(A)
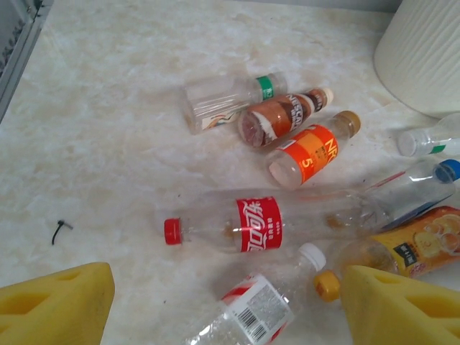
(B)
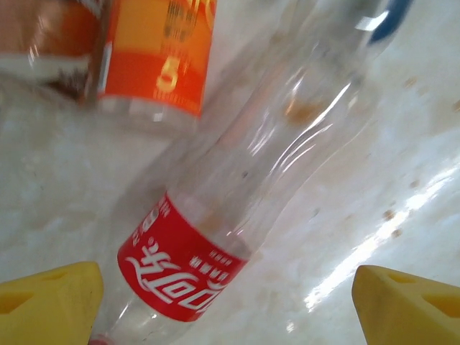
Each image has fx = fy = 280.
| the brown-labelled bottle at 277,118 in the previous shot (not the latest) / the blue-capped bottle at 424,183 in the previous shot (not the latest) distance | 23 centimetres |
